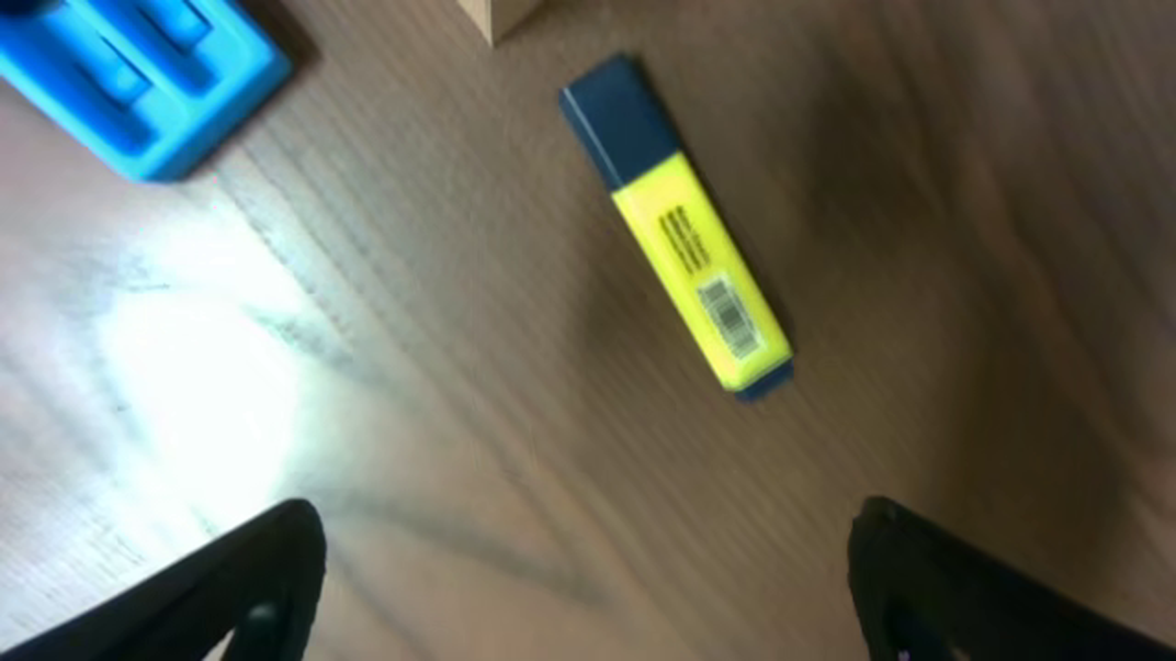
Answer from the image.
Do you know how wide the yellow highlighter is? 1.0 inches
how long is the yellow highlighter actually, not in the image 4.5 inches
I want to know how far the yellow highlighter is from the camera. 6.7 inches
